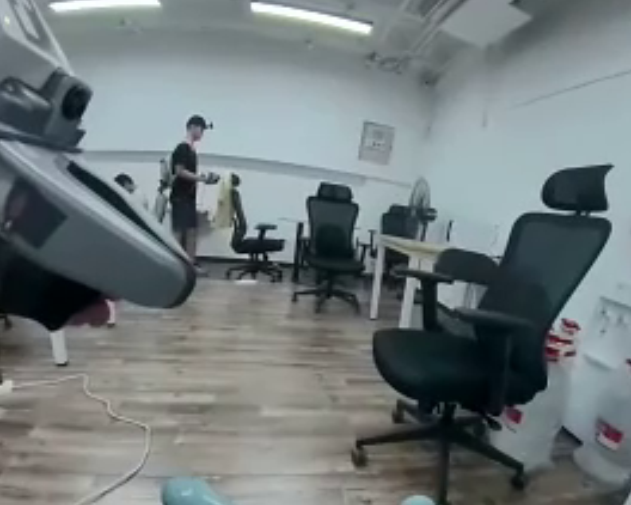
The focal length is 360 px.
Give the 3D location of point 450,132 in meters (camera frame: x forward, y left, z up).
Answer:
(4.185, -1.472, 1.458)

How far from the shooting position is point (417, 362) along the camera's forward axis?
97.1 cm

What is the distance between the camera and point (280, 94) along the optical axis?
4913mm

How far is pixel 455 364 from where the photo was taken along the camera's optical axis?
0.97 metres

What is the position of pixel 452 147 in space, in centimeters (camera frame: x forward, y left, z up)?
(402.8, -145.5, 124.5)

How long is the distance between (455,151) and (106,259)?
4.24 metres

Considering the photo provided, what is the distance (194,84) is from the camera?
4.88 meters

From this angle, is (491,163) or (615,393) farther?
(491,163)

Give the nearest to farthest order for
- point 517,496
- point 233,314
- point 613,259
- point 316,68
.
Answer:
point 517,496
point 613,259
point 233,314
point 316,68

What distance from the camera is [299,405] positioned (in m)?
1.54

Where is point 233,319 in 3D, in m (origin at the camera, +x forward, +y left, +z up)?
(2.760, 0.620, -0.471)

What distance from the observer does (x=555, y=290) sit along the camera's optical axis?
952mm

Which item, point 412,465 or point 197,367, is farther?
point 197,367

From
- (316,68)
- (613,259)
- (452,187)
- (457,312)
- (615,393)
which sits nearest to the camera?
(457,312)

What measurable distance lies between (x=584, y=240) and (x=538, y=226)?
0.857ft

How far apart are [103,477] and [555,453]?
5.798ft

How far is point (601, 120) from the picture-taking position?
180.2cm

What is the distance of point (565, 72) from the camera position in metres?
2.22

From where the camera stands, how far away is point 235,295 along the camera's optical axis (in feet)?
11.39

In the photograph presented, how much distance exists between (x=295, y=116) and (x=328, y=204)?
1968mm

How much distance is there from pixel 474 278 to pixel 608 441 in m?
1.05

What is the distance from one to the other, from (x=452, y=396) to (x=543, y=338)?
349 mm

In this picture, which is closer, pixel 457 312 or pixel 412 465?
pixel 457 312
